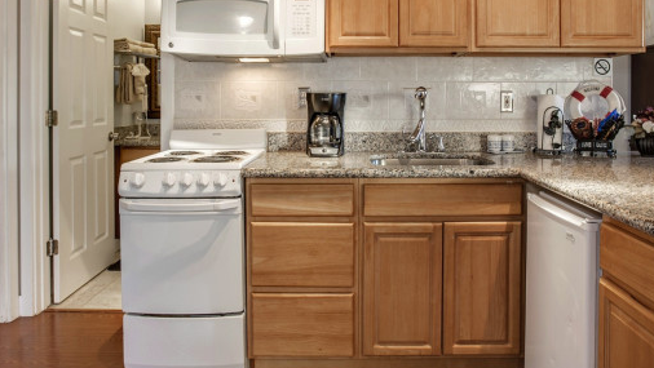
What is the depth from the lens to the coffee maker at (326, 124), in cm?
251.4
